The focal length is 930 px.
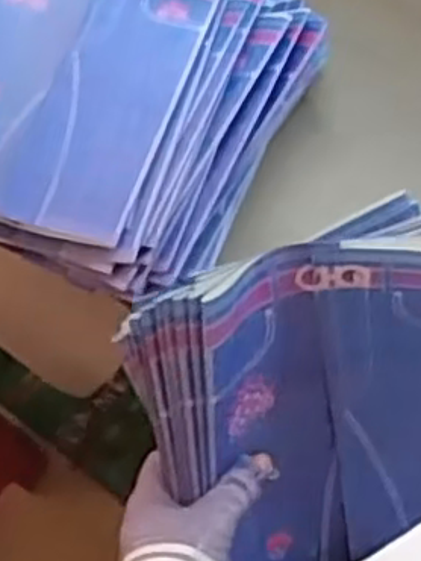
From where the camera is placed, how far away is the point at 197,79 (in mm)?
816

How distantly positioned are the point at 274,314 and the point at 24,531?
3.474 ft

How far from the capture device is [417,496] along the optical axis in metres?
0.616

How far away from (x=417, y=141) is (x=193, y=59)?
224 mm

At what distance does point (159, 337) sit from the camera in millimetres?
515

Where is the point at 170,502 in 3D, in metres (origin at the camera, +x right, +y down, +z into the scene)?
(-0.022, 0.124, 0.545)

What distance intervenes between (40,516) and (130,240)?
86.7 centimetres

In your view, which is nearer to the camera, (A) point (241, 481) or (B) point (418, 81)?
(A) point (241, 481)

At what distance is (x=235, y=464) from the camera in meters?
0.557

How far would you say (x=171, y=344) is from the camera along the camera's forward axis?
20.10 inches

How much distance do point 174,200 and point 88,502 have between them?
0.870 meters

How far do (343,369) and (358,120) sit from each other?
0.360m

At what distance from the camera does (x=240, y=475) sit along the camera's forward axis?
550 mm

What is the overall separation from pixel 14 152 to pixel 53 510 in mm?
860

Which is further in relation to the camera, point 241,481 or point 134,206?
point 134,206

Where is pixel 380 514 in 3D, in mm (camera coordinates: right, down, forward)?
(111, 150, 613)

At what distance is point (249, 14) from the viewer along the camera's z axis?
0.833 metres

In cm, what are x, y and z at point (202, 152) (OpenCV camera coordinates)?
(-0.7, -10.9, 79.2)

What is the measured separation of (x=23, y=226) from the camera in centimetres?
78.4

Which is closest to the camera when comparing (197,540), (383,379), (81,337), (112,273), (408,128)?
(197,540)

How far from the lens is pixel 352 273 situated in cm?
55.2

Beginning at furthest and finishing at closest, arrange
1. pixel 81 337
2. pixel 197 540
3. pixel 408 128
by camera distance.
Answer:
pixel 81 337, pixel 408 128, pixel 197 540

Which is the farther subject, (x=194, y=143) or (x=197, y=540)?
(x=194, y=143)
